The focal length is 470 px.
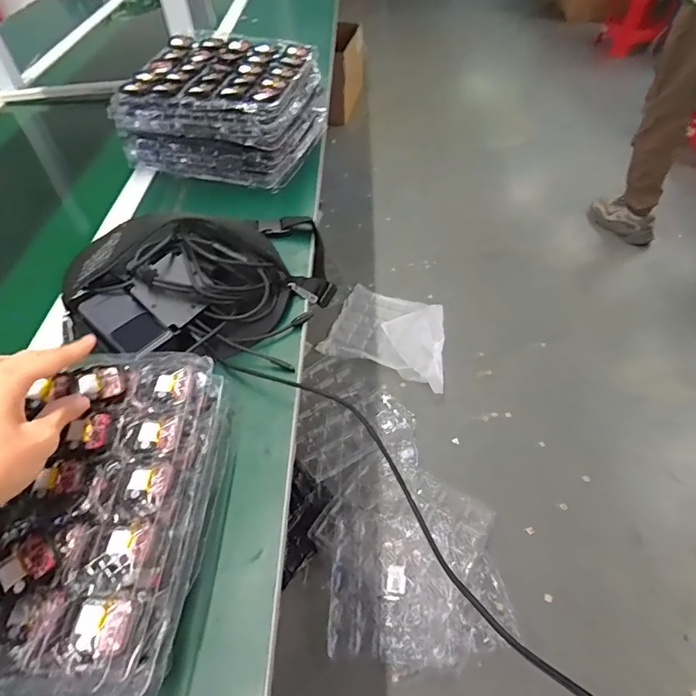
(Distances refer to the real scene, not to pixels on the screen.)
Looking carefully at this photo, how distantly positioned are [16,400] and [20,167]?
1176 millimetres

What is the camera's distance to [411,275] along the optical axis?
178.4 cm

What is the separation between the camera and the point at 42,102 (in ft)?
3.816

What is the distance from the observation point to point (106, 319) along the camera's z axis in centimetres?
54.0

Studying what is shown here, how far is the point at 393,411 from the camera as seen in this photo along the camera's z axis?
1.301 metres

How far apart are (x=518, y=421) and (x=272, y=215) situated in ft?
2.901

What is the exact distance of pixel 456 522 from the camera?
1101mm

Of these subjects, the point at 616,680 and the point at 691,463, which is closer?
the point at 616,680

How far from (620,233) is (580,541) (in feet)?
3.709

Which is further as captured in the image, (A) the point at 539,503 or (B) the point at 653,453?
(B) the point at 653,453

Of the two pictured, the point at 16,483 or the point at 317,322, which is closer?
the point at 16,483

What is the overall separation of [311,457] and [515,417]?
0.566 m

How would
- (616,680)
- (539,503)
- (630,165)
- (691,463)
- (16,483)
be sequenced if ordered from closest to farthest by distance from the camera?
(16,483) < (616,680) < (539,503) < (691,463) < (630,165)

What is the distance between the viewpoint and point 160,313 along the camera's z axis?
542 mm

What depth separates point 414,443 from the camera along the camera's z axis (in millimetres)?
1234

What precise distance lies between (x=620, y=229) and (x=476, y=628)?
1407mm

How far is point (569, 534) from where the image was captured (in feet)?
3.586

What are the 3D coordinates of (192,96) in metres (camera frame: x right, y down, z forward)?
(-0.245, -0.397, 0.745)

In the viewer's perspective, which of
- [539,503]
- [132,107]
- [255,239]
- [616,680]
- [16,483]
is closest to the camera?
[16,483]

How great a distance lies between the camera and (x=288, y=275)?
645 millimetres

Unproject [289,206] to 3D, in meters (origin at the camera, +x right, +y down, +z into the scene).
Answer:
(-0.097, -0.232, 0.775)

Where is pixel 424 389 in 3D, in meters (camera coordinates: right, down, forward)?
(0.221, 0.120, 1.360)

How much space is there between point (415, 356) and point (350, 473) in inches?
16.56
